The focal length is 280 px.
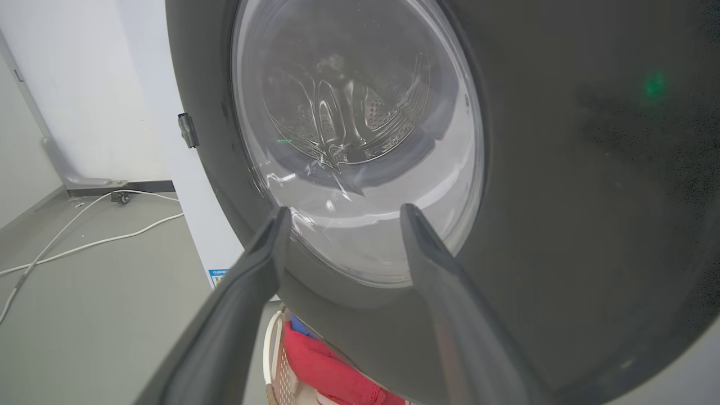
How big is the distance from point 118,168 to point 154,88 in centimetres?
87.5

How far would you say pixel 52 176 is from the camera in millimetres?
925

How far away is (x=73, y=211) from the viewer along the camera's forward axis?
0.956m

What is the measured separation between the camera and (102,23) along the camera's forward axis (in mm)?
762

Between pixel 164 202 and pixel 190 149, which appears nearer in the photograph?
pixel 190 149

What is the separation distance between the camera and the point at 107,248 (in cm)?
80.8

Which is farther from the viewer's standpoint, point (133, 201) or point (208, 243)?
point (133, 201)

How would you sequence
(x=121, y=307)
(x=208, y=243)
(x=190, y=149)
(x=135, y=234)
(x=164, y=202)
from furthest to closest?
(x=164, y=202)
(x=135, y=234)
(x=121, y=307)
(x=208, y=243)
(x=190, y=149)

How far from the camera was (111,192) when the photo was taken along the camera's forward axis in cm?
101.1

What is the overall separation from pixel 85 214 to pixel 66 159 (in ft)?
0.683

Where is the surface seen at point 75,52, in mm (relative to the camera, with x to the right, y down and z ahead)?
(-853, -434, 784)

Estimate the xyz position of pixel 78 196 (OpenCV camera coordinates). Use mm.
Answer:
(-1073, 3, 1018)

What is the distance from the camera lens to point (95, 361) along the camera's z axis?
531 mm

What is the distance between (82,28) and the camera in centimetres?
75.9

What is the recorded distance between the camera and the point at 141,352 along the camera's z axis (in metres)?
0.552

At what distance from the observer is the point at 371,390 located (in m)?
0.395

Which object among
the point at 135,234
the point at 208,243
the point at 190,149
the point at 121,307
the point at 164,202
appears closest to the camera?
the point at 190,149

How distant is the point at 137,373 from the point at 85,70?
0.899 metres

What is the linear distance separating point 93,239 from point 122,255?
16.2 centimetres

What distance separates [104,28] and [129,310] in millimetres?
806

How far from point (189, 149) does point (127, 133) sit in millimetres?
773

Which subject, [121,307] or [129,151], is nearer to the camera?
[121,307]

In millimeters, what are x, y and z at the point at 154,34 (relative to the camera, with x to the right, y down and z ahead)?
(-256, -203, 337)
